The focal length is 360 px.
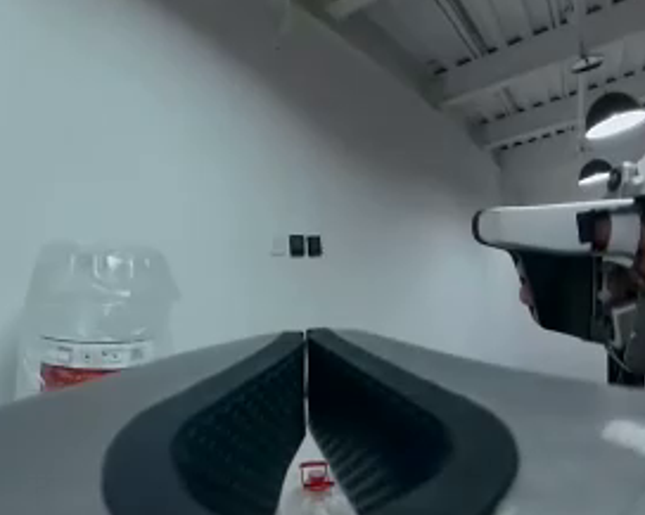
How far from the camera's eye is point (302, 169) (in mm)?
1677

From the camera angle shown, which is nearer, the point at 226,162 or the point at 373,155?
the point at 226,162

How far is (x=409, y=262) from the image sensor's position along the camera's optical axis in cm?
259.6

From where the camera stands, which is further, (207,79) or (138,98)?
(207,79)

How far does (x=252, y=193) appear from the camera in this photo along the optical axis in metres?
1.40

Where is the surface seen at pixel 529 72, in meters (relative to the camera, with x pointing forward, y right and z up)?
(2.999, 2.046, 1.587)

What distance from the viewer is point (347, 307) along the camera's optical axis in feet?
6.33

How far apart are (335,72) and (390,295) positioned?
1.42 m

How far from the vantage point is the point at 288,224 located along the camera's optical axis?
1.57 metres

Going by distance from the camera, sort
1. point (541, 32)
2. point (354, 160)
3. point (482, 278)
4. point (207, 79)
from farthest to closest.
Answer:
1. point (482, 278)
2. point (541, 32)
3. point (354, 160)
4. point (207, 79)

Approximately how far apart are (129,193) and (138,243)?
159 mm

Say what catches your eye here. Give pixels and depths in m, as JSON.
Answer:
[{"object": "bottle", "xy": [93, 314], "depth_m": 0.508}]

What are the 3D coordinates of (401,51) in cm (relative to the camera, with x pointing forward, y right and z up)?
(286.1, 78.4, 175.8)

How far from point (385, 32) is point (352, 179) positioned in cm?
152.0

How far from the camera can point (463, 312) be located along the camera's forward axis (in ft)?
11.74

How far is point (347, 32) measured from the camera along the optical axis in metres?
2.06

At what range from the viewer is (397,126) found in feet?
8.75

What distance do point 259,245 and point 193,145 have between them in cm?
47.9
